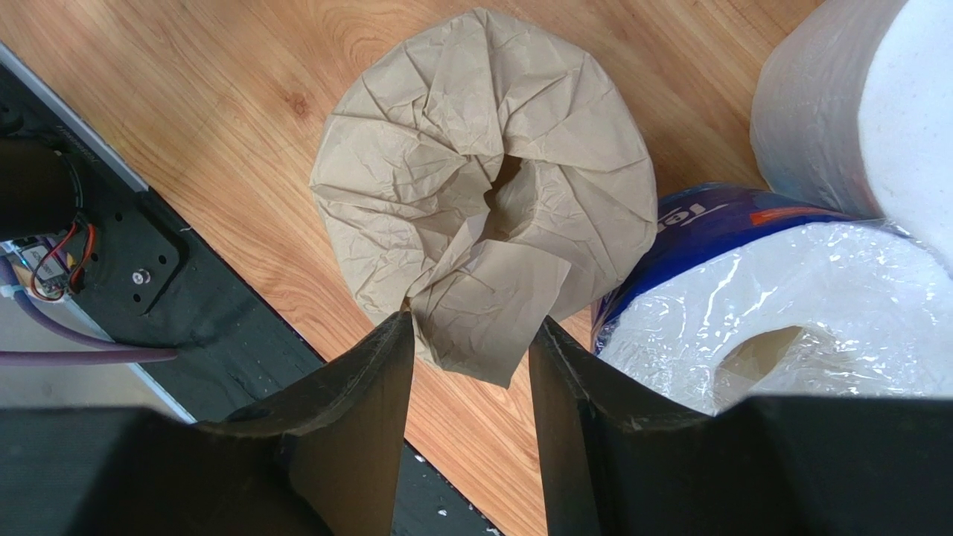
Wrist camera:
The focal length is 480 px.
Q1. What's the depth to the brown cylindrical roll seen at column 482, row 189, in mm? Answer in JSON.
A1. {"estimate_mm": 160}

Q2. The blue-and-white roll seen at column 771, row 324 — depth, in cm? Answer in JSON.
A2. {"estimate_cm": 14.2}

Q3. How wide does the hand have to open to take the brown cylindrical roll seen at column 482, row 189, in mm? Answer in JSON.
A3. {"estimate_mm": 105}

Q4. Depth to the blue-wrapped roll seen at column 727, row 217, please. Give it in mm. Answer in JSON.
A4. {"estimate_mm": 158}

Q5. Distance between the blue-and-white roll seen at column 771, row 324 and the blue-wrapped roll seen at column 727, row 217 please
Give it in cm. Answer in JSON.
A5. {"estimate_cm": 3.7}

